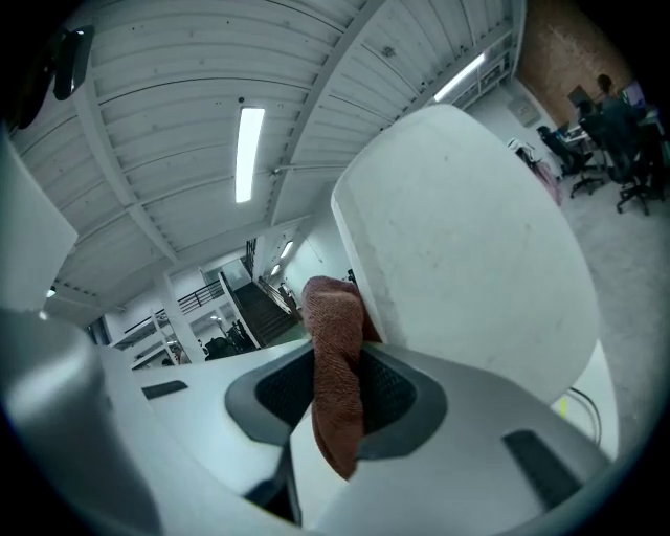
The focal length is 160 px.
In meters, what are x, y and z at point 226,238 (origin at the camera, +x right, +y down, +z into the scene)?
(-2.138, -0.496, 2.709)

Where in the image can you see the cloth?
(337, 360)

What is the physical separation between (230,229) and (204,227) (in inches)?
22.93

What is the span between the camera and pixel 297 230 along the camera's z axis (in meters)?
4.697

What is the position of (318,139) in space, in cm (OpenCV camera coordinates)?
(-25.9, -186.3, 201.1)

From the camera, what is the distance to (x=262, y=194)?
2463 mm

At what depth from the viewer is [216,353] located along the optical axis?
1562 mm

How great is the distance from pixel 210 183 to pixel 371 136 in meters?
2.796

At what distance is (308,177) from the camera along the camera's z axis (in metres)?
2.720

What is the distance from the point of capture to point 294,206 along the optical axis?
339.3 centimetres

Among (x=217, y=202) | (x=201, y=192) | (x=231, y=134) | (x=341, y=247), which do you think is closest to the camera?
(x=231, y=134)

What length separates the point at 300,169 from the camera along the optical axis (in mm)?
2419

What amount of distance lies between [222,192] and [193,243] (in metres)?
1.272

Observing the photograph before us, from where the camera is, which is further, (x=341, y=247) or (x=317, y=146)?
(x=341, y=247)

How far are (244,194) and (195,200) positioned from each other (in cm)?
80.8

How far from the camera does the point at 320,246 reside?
4.287 metres

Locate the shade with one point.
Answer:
[472,252]

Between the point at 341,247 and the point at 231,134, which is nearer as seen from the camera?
the point at 231,134

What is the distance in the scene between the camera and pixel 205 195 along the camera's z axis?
67.10 inches
